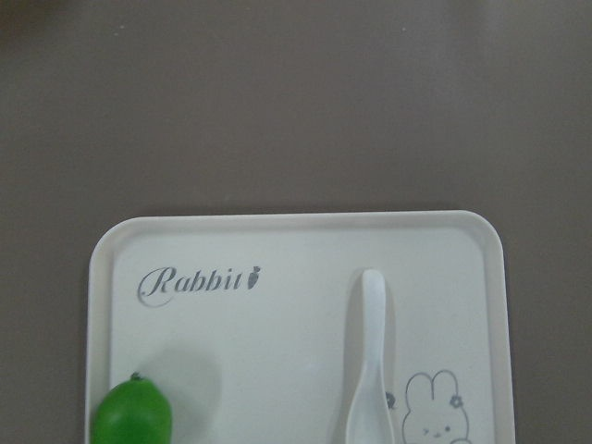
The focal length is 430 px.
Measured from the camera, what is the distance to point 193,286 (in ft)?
0.979

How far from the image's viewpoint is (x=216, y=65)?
0.316 metres

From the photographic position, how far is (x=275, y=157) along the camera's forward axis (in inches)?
12.42

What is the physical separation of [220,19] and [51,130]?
145mm

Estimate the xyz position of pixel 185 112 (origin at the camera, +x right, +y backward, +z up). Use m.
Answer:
(-0.080, -0.310, 0.081)

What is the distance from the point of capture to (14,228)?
28.8 centimetres

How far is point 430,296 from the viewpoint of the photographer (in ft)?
1.051

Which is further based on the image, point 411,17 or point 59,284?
point 411,17

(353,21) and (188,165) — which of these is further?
(353,21)

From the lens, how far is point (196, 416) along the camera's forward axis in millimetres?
291

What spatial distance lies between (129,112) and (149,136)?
0.022 meters

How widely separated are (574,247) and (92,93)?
0.381m

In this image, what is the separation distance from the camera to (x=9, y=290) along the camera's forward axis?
284 mm

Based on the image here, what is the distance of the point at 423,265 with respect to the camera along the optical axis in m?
0.322

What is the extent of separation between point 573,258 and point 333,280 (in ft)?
0.633

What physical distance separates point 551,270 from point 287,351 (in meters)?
0.214

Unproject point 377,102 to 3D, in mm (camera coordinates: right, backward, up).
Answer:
(62, -329, 94)

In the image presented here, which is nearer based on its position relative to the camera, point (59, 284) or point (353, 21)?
point (59, 284)

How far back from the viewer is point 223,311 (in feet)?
0.984

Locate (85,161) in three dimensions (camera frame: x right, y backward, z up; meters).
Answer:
(-0.146, -0.298, 0.044)

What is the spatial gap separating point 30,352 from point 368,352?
22.7cm
